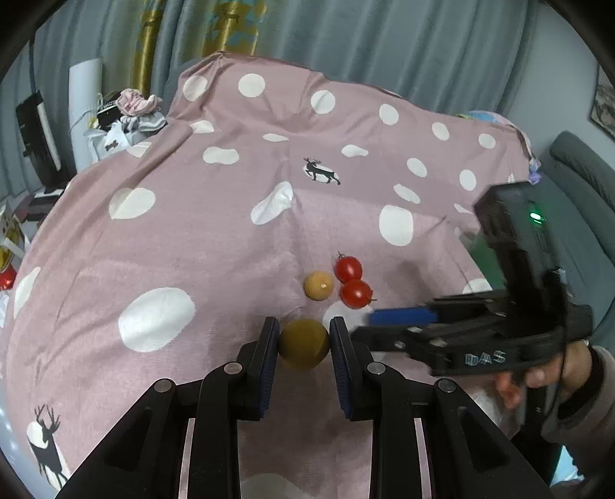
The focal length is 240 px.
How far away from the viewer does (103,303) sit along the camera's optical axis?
149 mm

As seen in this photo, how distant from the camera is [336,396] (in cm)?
15.2

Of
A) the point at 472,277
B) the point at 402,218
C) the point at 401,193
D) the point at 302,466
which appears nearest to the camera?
the point at 302,466

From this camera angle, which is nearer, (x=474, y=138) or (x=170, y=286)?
(x=170, y=286)

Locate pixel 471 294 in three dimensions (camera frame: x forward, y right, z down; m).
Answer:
(0.171, 0.147, 0.029)

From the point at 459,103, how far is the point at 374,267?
1331 millimetres

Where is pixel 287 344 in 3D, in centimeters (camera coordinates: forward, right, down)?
(10.8, -0.9, 3.9)

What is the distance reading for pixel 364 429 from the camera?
5.35 inches

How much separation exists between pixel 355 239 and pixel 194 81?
535 mm

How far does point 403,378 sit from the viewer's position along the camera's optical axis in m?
0.071

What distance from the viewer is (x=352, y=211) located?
0.314 m

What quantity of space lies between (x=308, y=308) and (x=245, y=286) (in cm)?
5.9

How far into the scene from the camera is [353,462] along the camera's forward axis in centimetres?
11.4

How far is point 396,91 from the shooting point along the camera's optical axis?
2.746ft

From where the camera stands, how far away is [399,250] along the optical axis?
0.313 meters

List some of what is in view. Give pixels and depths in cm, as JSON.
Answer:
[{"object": "pink spotted bedspread", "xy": [191, 238], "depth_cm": 23.4}]

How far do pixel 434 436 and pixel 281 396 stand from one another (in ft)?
0.356

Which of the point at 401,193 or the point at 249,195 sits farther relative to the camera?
the point at 401,193
